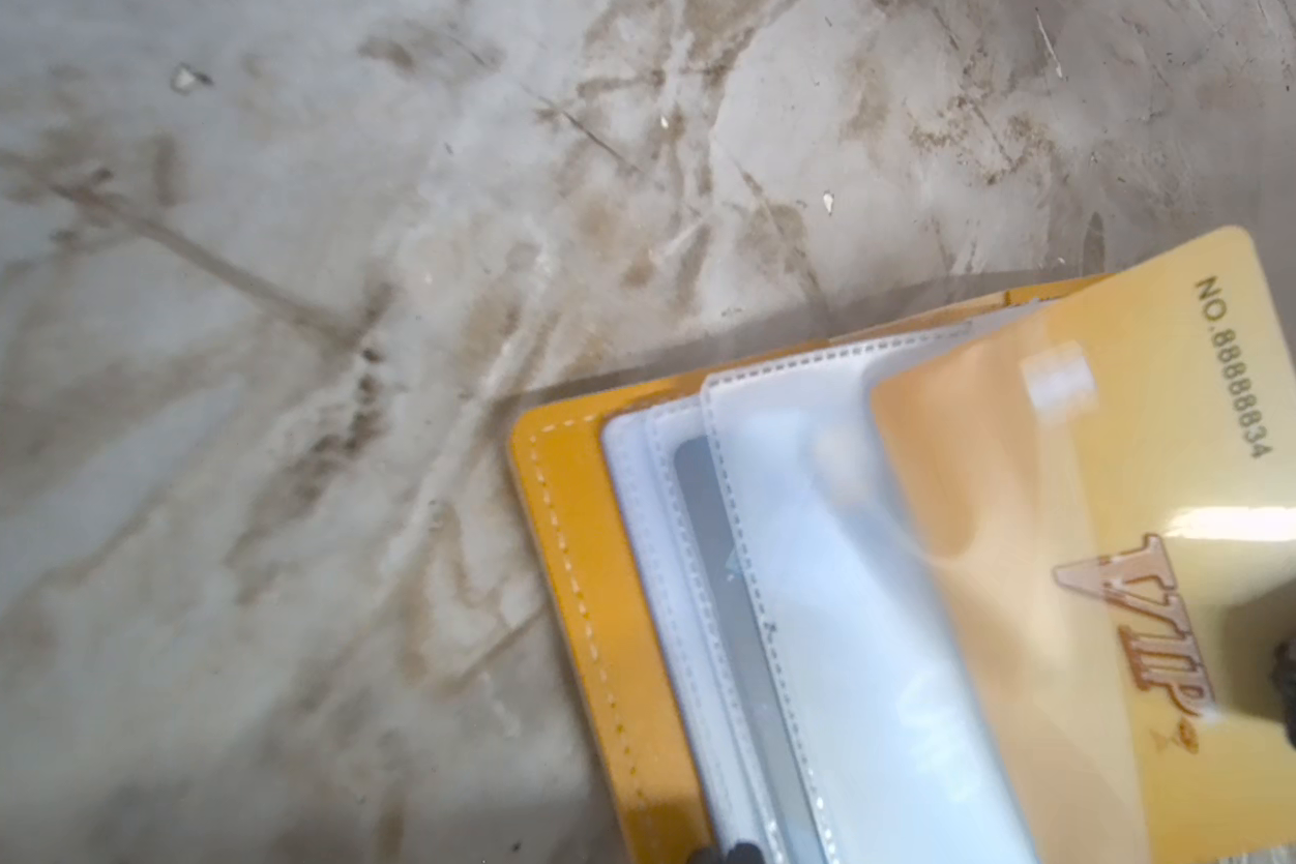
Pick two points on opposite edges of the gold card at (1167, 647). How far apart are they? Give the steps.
Actual span ≈ 8.1 cm
Edges: (1054, 302), (1236, 854)
Span in pixels = √((1236 - 1054)² + (854 - 302)²) = 581 px
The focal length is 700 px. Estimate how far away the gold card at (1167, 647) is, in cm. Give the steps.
Depth = focal length × actual span / span in pixels = 700 × 8.1 / 581 = 9.8 cm
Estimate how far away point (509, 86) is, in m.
0.110
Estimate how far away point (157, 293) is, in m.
0.082
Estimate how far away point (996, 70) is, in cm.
18.0
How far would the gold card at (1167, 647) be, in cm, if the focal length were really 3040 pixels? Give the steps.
Depth = focal length × actual span / span in pixels = 3040 × 8.1 / 581 = 42.4 cm
